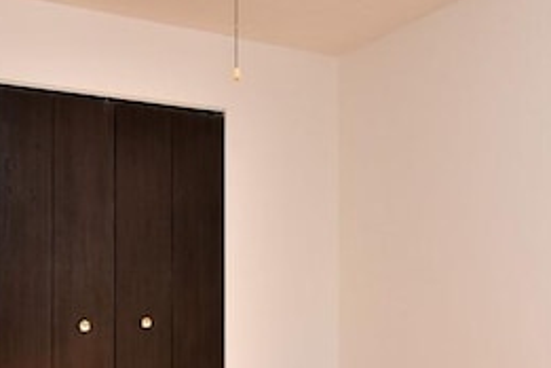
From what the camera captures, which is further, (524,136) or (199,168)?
(199,168)

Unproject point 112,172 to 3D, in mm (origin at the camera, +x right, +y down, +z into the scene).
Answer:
(-812, -49, 3521)

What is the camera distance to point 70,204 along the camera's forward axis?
3380mm

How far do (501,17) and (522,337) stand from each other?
1421 millimetres

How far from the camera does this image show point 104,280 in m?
3.44

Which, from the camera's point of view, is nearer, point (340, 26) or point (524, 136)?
point (524, 136)

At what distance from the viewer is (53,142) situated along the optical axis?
337 cm

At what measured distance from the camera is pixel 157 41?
3718mm

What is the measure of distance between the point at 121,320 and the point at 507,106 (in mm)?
2090

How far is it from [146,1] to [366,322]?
2.04 m

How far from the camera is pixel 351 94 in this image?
4.21m

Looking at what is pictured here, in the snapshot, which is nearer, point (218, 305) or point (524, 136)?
point (524, 136)

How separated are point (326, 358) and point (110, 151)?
5.66ft

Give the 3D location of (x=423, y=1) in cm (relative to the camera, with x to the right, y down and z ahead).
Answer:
(70, -85, 350)

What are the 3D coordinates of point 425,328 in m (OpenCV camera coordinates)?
(0.76, 0.74, 3.52)

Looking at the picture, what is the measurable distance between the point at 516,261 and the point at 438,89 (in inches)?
38.3

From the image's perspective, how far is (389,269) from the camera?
379 centimetres

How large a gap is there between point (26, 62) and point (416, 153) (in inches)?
77.1

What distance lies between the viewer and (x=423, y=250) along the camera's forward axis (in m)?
3.58

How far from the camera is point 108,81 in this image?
3546mm

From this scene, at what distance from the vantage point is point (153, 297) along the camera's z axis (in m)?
3.57
